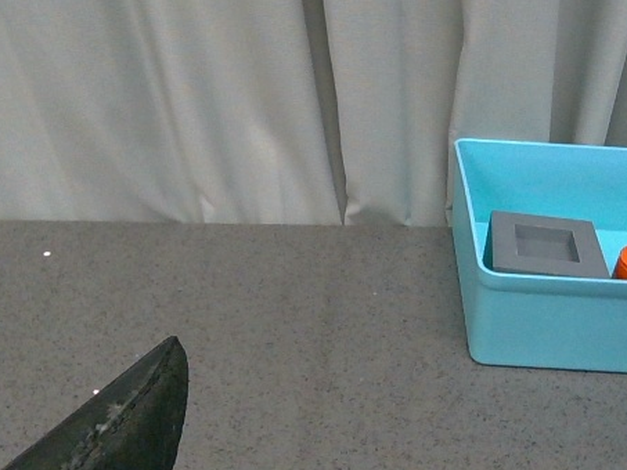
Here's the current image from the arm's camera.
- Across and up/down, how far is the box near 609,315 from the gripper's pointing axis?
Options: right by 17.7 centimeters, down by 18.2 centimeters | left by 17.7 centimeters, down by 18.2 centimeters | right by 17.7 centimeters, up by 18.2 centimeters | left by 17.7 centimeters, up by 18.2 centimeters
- right by 17.7 centimeters, down by 18.2 centimeters
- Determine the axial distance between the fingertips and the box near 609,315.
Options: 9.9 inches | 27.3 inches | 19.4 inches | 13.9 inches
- 9.9 inches
